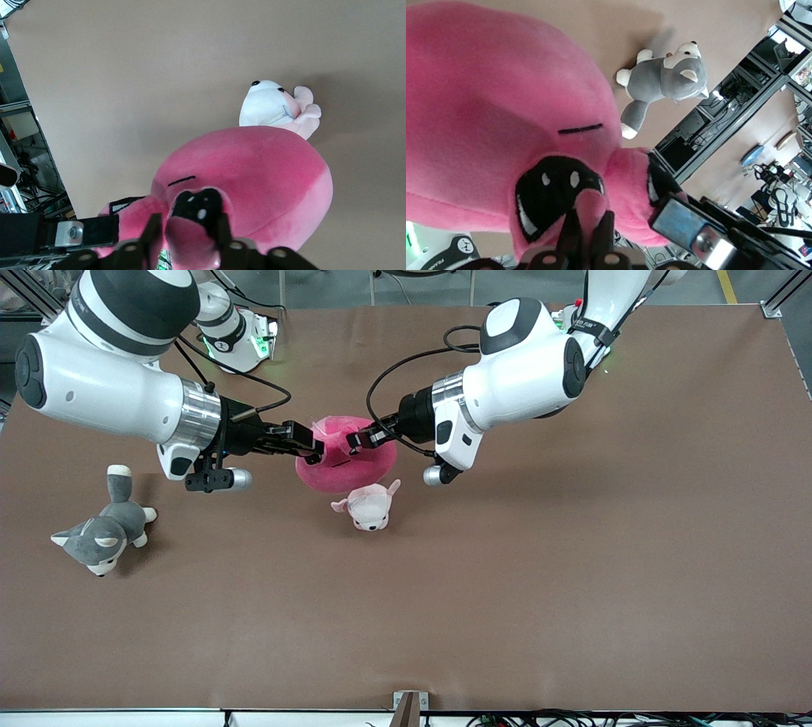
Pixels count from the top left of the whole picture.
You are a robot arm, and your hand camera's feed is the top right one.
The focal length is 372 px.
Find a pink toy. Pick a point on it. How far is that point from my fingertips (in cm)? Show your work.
Where the fingertips would meet: at (588, 244), depth ≈ 16.4 cm
Pink toy: at (447, 110), depth ≈ 18.5 cm
Forward = object depth - fingertip depth = 18.5 - 16.4 = 2.1 cm
Right of the fingertips ≈ -7.2 cm
Down from the fingertips ≈ -5.9 cm
Straight-line distance = sqrt(forward^2 + right^2 + down^2) = sqrt(2.1^2 + (-7.2)^2 + (-5.9)^2) = 9.5 cm
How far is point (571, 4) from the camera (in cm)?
65.8
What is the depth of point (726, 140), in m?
1.93
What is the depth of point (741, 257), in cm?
22.6
